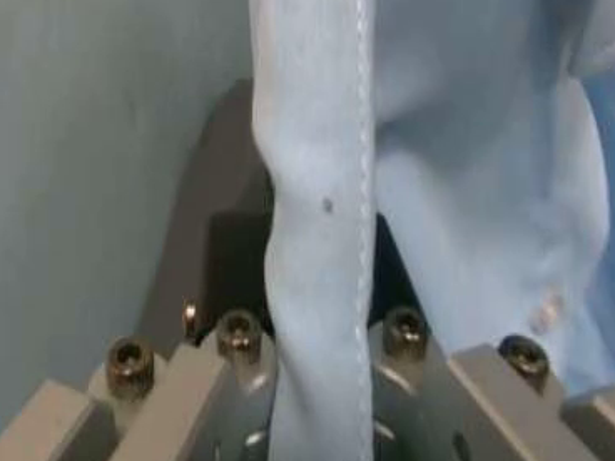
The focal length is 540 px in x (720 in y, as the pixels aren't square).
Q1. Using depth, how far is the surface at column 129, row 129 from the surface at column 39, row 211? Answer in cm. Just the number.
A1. 16.0

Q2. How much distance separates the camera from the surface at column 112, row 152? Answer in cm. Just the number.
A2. 59.8

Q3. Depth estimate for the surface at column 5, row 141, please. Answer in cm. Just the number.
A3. 46.3

